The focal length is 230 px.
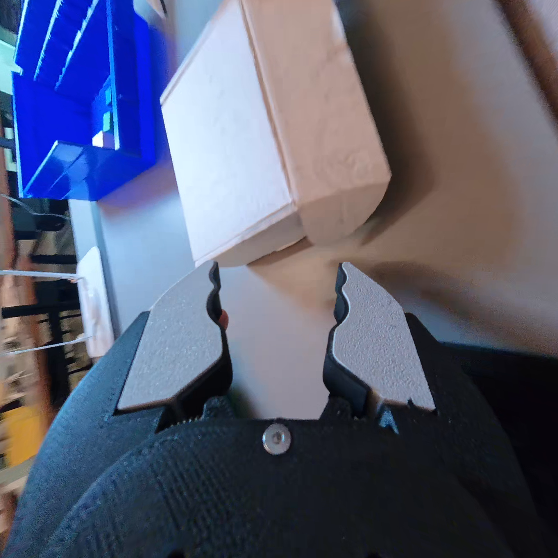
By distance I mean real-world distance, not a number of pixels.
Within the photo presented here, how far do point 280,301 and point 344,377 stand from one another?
0.456ft

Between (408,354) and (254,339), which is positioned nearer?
(408,354)

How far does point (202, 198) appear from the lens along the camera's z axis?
17.8 centimetres

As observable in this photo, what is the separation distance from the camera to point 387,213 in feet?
0.49

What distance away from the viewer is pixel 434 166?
0.13 m

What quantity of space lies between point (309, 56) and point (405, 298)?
0.15m

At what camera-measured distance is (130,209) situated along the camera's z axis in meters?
0.38

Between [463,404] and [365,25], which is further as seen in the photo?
[365,25]

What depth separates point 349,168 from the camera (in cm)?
12.5

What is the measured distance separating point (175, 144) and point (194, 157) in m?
0.03

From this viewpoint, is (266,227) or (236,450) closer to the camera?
(236,450)

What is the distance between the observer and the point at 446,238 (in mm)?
132

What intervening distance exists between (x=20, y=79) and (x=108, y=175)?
273 millimetres

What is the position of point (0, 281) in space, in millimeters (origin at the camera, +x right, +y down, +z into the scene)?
(-1822, 16, 1533)

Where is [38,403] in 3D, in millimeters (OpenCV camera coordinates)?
(-1246, 644, 1213)

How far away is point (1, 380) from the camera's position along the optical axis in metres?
0.37

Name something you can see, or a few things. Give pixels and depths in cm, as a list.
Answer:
- white table [141, 241]: 36.3 cm
- shut white mailer box [271, 130]: 13.5 cm
- blue bin [75, 90]: 42.6 cm

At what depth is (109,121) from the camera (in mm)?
345
